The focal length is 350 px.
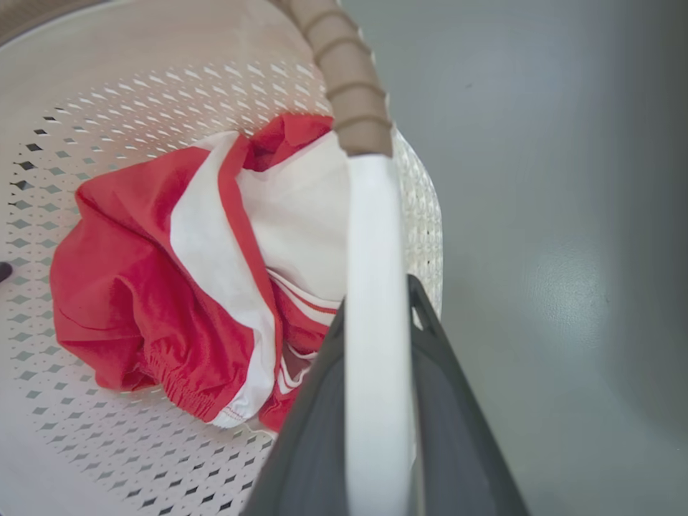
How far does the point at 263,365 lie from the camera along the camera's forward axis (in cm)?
19.4

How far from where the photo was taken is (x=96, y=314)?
0.206 m

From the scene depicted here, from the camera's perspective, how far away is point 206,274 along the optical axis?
0.607 feet

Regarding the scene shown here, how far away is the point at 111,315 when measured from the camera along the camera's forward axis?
207mm

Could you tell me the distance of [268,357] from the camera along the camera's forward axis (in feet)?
0.635

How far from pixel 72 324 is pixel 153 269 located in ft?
0.186

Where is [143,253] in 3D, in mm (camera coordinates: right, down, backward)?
(-115, -3, -208)

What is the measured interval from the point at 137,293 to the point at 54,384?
3.72 inches

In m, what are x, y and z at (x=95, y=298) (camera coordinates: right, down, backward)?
(-0.139, 0.023, -0.203)

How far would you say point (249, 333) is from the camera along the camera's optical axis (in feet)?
0.645

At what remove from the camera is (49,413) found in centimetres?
21.3

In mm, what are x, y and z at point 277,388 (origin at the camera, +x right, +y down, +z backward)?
(-37, 73, -199)

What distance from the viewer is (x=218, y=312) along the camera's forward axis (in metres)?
0.197

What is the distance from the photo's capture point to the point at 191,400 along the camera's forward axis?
202 mm
